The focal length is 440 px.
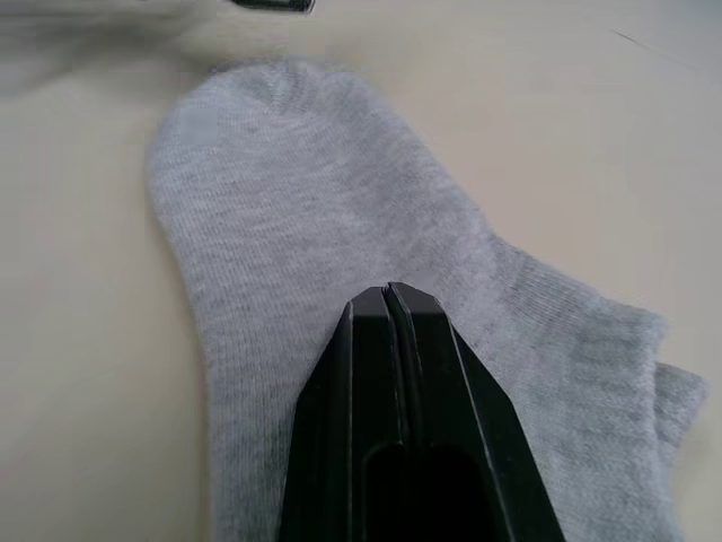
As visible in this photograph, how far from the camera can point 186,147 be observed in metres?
0.121

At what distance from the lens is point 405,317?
0.232 ft

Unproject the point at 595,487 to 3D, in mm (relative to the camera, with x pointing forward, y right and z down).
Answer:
(75, 39, 37)

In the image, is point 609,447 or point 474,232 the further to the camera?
point 474,232

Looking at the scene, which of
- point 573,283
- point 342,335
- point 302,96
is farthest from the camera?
point 302,96

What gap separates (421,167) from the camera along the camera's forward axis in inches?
4.69

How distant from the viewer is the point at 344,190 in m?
0.119

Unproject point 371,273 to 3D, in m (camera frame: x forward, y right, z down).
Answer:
(0.102, 0.002, 0.001)

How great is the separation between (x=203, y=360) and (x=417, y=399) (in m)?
0.045

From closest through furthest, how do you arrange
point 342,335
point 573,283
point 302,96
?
point 342,335 → point 573,283 → point 302,96

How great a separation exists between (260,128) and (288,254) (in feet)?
0.166

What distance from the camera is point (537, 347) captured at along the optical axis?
9.3 cm

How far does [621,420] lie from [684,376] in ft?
0.060

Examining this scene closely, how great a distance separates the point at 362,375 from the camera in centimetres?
6.3

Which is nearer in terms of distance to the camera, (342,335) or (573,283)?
(342,335)

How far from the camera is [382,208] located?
0.114 m

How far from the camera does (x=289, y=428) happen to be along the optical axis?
0.246 feet

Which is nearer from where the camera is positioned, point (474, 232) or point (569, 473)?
point (569, 473)

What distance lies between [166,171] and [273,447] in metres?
0.079

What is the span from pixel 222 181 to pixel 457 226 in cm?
6.1

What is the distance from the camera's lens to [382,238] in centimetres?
10.8

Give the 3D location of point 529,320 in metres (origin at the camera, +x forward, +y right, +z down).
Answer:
(0.097, 0.036, 0.011)

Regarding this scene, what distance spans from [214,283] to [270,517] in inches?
1.85
